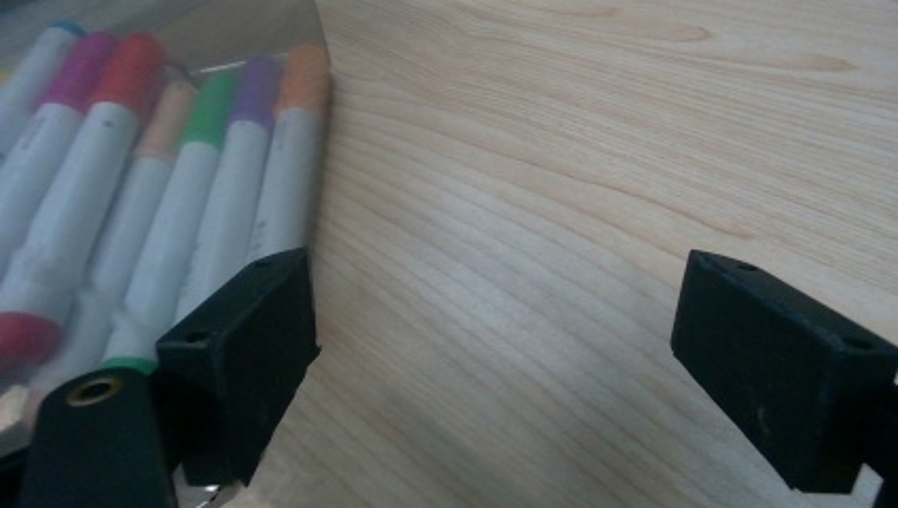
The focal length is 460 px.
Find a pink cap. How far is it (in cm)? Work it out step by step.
Location: (28, 333)
Edges: (30, 316), (30, 367)
Size in the image = 367 - 316 = 51 px
Actual size ~ 1.3 cm
Depth = focal length * actual size / size in the image = 460 * 1.3 / 51 = 11.7 cm
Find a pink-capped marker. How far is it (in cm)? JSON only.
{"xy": [32, 164], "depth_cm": 14.5}
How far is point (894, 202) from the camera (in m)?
0.133
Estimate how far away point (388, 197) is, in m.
0.161
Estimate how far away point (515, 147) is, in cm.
16.7
